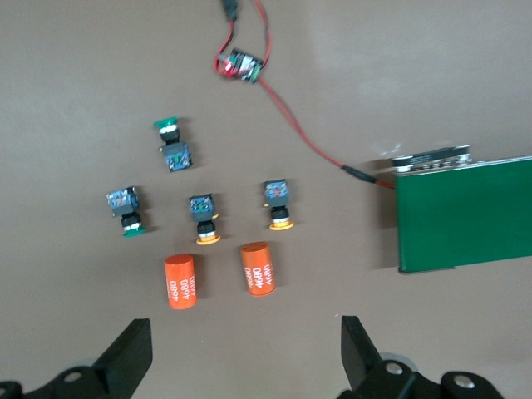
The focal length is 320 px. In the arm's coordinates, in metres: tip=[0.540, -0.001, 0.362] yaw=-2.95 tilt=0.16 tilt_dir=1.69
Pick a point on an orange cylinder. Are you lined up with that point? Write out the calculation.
Orange cylinder: at (179, 276)
Where the gripper would land: (264, 185)
Gap right in the picture ≈ -0.139 m
Gap up in the picture ≈ -0.138 m
Picture right, in the arm's axes = (cos(yaw), sin(yaw)) = (cos(-2.95), sin(-2.95)) = (-0.982, -0.190)
Picture up, in the arm's axes = (-sin(yaw), cos(yaw)) = (0.190, -0.982)
Move = gap right * picture right + gap up * picture up = -0.139 * (-0.982, -0.190) + (-0.138) * (0.190, -0.982) = (0.110, 0.162) m
New position = tip + move = (0.540, -0.001) + (0.110, 0.162) = (0.650, 0.161) m
Length of the move = sqrt(0.110^2 + 0.162^2) = 0.196 m
Lined up (within 0.02 m)? 0.196 >= 0.02, so no
